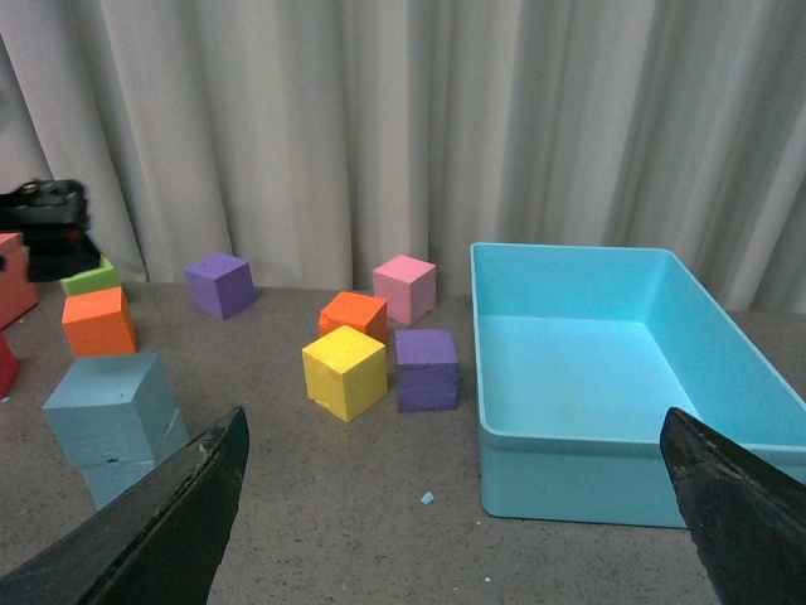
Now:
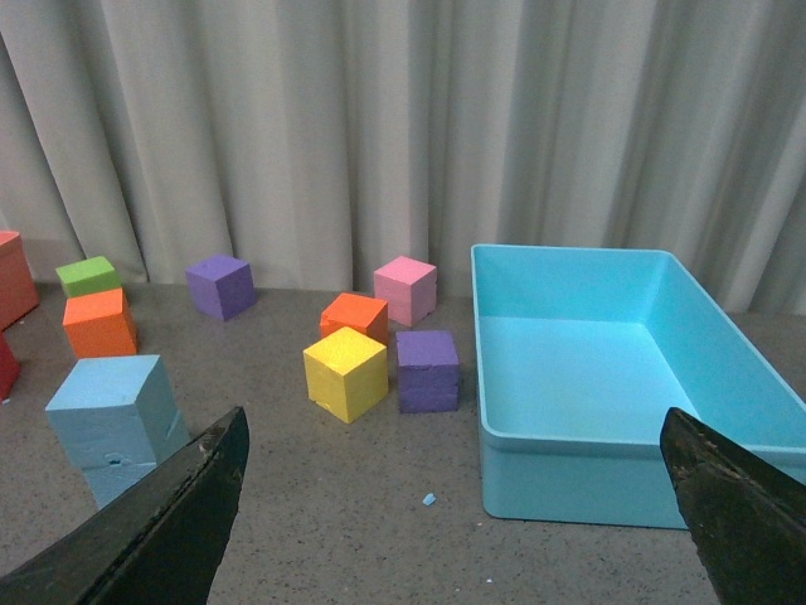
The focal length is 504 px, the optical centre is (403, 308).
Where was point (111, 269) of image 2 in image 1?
[110, 267]
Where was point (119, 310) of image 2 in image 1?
[117, 309]
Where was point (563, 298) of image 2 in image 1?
[563, 296]
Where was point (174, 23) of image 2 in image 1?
[173, 21]
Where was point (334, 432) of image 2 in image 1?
[333, 431]
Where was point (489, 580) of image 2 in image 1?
[487, 579]
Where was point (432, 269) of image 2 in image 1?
[432, 267]
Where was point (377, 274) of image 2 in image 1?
[376, 272]
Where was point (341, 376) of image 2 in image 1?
[340, 374]
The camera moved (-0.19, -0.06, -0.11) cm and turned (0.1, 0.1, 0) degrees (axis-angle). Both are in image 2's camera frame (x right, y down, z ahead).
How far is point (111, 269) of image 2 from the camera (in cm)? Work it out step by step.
Same point in image 1: (110, 267)
Lens distortion: small
With the camera's turn undone = (110, 267) rotated by (-0.1, -0.1, 0) degrees = (109, 268)
Disparity in x = 109 - 111 = -2 px, too small to triangulate
Depth by eye ~ 66.7 cm
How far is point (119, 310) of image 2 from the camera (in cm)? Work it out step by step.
Same point in image 1: (117, 309)
Lens distortion: small
With the camera's turn undone = (117, 309) rotated by (-0.1, -0.1, 0) degrees = (116, 310)
Disparity in x = 116 - 119 = -3 px, too small to triangulate
Depth by eye ~ 56.6 cm
